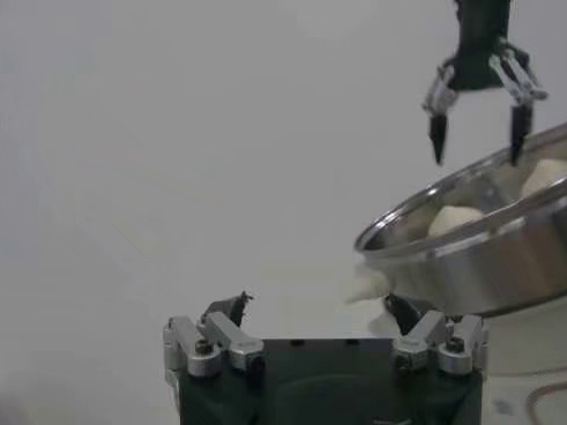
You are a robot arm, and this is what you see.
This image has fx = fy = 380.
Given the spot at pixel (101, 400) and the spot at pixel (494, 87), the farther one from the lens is the spot at pixel (101, 400).
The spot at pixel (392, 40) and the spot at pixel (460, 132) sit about 0.224 m from each other.
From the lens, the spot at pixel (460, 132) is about 0.748 m away.
